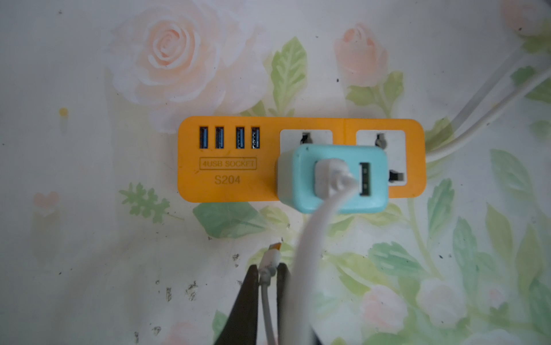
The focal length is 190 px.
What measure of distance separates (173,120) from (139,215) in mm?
70

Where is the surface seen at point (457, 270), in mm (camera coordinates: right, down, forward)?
(155, 80, 159)

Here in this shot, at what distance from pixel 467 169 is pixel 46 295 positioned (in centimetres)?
33.4

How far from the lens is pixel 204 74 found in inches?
5.89

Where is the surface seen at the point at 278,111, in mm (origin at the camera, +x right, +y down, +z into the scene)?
(7, -41, 153)

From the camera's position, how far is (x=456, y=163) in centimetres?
16.4

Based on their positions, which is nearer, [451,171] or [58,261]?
[58,261]

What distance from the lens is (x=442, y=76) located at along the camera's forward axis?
167 millimetres

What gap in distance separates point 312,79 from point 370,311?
0.586ft

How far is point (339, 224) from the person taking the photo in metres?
0.15

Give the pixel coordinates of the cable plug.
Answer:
[271, 253]

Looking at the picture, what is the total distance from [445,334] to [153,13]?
1.086ft

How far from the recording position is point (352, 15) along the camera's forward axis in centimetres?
16.3

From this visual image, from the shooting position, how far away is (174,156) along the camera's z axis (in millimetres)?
144

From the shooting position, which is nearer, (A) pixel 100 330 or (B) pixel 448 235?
(A) pixel 100 330

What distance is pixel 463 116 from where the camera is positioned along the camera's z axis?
0.546 feet

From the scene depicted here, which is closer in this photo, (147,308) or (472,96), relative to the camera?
(147,308)

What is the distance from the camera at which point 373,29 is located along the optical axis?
164 mm
